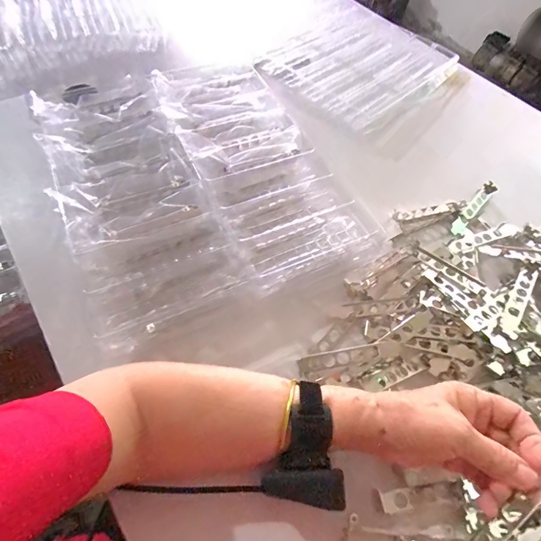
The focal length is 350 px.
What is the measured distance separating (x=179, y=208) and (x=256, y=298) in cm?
14.8

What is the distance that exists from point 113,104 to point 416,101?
0.555 metres

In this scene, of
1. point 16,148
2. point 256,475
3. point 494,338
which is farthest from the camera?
point 16,148

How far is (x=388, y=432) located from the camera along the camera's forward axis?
0.947ft

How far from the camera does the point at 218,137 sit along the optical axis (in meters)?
0.499

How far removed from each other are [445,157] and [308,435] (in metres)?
0.548

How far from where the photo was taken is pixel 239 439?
0.307m

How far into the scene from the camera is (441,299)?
42.3 centimetres

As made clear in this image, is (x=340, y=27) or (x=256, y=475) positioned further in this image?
(x=340, y=27)

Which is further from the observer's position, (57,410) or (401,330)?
(401,330)

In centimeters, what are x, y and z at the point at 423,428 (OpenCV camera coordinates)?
(12.4, 12.8, 28.2)

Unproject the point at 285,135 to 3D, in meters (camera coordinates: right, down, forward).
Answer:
(0.022, -0.195, 0.503)

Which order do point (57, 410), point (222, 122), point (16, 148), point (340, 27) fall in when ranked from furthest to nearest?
point (340, 27) > point (16, 148) > point (222, 122) > point (57, 410)

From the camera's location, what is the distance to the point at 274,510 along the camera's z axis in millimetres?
329

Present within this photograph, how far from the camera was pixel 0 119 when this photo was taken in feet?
2.133

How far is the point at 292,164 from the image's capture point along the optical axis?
19.90 inches

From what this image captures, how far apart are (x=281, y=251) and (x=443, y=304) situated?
0.207 m

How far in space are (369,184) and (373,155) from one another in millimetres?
68

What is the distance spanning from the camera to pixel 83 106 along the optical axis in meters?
0.550

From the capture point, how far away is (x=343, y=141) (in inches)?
22.95

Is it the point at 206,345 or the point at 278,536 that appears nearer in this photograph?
the point at 278,536

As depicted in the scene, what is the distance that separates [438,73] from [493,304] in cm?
56.2

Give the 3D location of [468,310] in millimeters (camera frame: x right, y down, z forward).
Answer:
(233, 47, 410)
